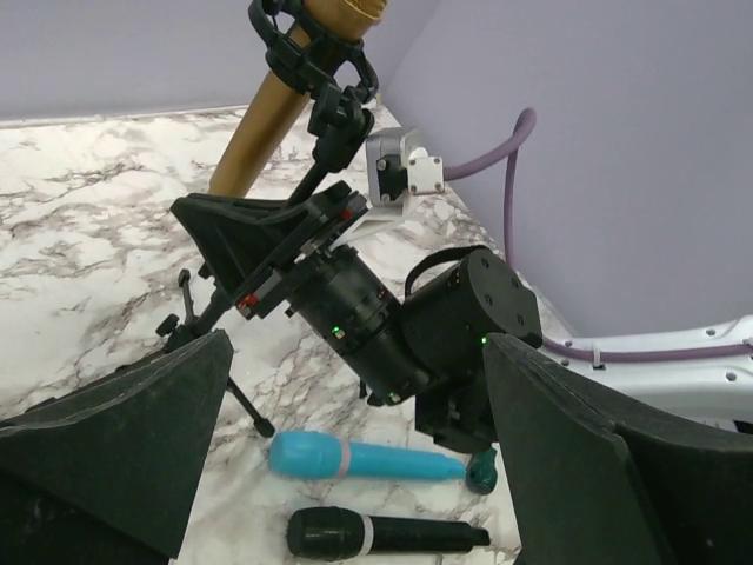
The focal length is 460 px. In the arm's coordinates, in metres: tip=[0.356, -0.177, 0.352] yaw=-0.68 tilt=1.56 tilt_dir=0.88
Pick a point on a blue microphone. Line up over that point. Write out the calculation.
Blue microphone: pixel (314, 456)
Where the gripper would land: (169, 533)
Gap right in the picture ≈ 0.104 m
Gap up in the picture ≈ 0.069 m
Picture right, in the arm's axes = (cos(yaw), sin(yaw)) = (cos(-0.68), sin(-0.68)) = (0.778, -0.629)
Picture up, in the arm's axes = (-sin(yaw), cos(yaw)) = (0.629, 0.778)
Move = gap right · picture right + gap up · picture up = 0.104 · (0.778, -0.629) + 0.069 · (0.629, 0.778) = (0.124, -0.012) m
New position = tip + move = (0.356, -0.177) + (0.124, -0.012) = (0.480, -0.189) m
Distance to move = √(0.124² + (-0.012)²) = 0.125 m
Lined up before the move (within 0.02 m)? 0.125 ≥ 0.02, so no
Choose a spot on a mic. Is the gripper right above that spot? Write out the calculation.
Mic: pixel (278, 105)
Where the gripper would land: (169, 533)
Gap right in the picture ≈ -0.037 m (as if seen from straight overhead; perspective puts the point's pixel right of the landing spot)
Gap up in the picture ≈ 0.199 m
Picture right, in the arm's axes = (cos(yaw), sin(yaw)) = (cos(-0.68), sin(-0.68)) = (0.778, -0.629)
Picture up, in the arm's axes = (-sin(yaw), cos(yaw)) = (0.629, 0.778)
Move = gap right · picture right + gap up · picture up = -0.037 · (0.778, -0.629) + 0.199 · (0.629, 0.778) = (0.096, 0.178) m
New position = tip + move = (0.356, -0.177) + (0.096, 0.178) = (0.452, 0.001) m
Distance to move = √(0.096² + 0.178²) = 0.202 m
Lined up (within 0.02 m)? 0.202 ≥ 0.02, so no
